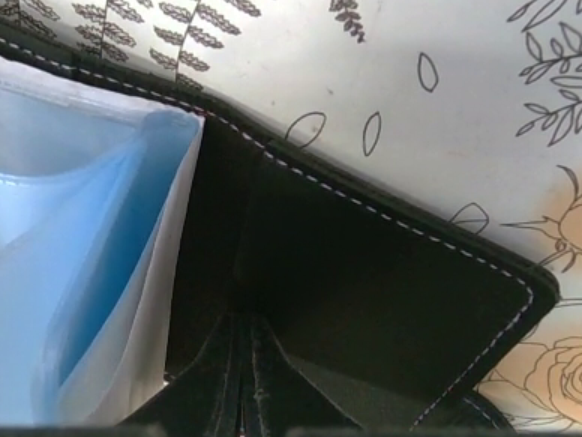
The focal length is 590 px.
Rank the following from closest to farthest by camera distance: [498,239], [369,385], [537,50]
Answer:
1. [537,50]
2. [498,239]
3. [369,385]

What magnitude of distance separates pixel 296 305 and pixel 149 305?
32 millimetres

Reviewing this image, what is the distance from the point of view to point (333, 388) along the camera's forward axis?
0.141 metres

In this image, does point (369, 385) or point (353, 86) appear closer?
point (353, 86)

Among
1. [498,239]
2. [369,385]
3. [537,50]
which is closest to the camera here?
[537,50]

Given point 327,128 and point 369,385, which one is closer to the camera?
point 327,128

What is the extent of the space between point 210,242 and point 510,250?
0.202 ft

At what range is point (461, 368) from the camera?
0.401 feet

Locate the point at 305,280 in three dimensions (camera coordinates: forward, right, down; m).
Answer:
(0.126, 0.003, 0.013)

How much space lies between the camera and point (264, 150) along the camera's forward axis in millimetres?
113

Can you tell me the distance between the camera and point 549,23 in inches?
3.41

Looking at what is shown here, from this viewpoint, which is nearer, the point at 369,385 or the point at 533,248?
the point at 533,248

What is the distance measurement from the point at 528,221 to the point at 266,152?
4.9 cm

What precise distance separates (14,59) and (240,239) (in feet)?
0.200

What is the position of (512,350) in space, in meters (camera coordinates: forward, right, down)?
(0.123, 0.046, 0.027)

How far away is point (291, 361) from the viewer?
14.2cm

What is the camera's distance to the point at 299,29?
10.2 cm

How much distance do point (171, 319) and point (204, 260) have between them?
0.026m

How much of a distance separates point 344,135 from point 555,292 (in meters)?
0.047

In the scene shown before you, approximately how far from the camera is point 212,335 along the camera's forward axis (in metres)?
0.124

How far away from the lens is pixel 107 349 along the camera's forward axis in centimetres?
11.3

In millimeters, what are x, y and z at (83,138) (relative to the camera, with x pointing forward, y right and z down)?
(122, -44, -17)

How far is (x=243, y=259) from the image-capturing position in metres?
0.129
